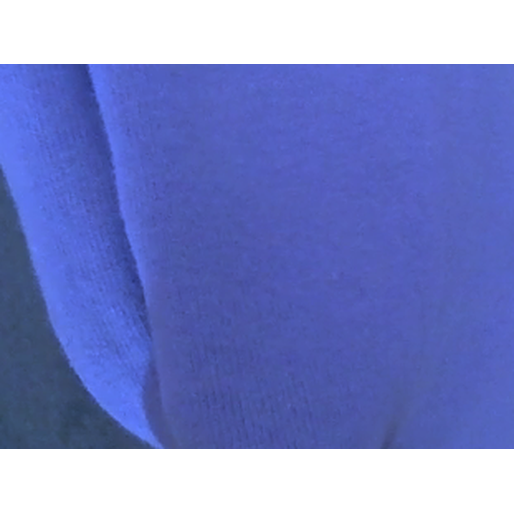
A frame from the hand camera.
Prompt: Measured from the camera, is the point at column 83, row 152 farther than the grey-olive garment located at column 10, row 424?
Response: no

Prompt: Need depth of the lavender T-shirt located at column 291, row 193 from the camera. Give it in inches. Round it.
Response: 3

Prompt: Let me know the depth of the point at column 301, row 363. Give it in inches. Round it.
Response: 3

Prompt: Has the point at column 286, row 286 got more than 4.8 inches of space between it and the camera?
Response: no

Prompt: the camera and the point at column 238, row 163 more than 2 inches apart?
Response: yes

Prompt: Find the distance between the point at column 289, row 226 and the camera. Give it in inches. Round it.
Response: 3

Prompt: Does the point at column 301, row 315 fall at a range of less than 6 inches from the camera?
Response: yes

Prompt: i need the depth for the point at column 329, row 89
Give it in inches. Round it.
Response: 3

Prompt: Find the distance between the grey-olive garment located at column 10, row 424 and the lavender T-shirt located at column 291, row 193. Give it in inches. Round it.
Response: 12

